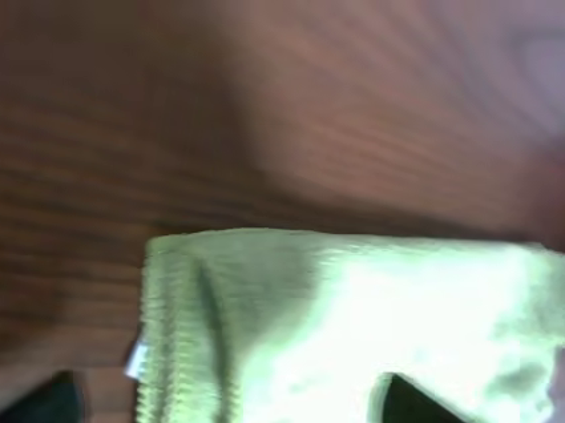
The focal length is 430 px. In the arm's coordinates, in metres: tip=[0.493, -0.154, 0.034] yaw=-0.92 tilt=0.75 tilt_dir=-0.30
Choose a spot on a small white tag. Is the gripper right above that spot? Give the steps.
Small white tag: at (140, 347)
Going straight down, the gripper lands at: (146, 352)
Gap right in the picture ~ 0.000 m
Gap up in the picture ~ 0.001 m
Picture right, in the arm's axes = (cos(yaw), sin(yaw)) = (cos(-0.92), sin(-0.92)) = (0.606, -0.796)
Picture up, in the arm's axes = (-sin(yaw), cos(yaw)) = (0.796, 0.606)
Move = gap right * picture right + gap up * picture up = 0.000 * (0.606, -0.796) + 0.001 * (0.796, 0.606) = (0.001, 0.001) m
Target = tip + move = (0.493, -0.154) + (0.001, 0.001) = (0.494, -0.153) m
Distance to move = sqrt(0.001**2 + 0.001**2) = 0.001 m
Lined up (within 0.02 m)? 0.001 < 0.02, so yes
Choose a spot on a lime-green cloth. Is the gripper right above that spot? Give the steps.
Lime-green cloth: at (289, 313)
Going straight down, the gripper lands at: (146, 352)
Gap right in the picture ~ 0.038 m
Gap up in the picture ~ 0.011 m
Picture right, in the arm's axes = (cos(yaw), sin(yaw)) = (cos(-0.92), sin(-0.92)) = (0.606, -0.796)
Picture up, in the arm's axes = (-sin(yaw), cos(yaw)) = (0.796, 0.606)
Move = gap right * picture right + gap up * picture up = 0.038 * (0.606, -0.796) + 0.011 * (0.796, 0.606) = (0.032, -0.024) m
Target = tip + move = (0.493, -0.154) + (0.032, -0.024) = (0.525, -0.178) m
Distance to move = sqrt(0.032**2 + (-0.024)**2) = 0.040 m
Lined up (within 0.02 m)? 0.040 >= 0.02, so no
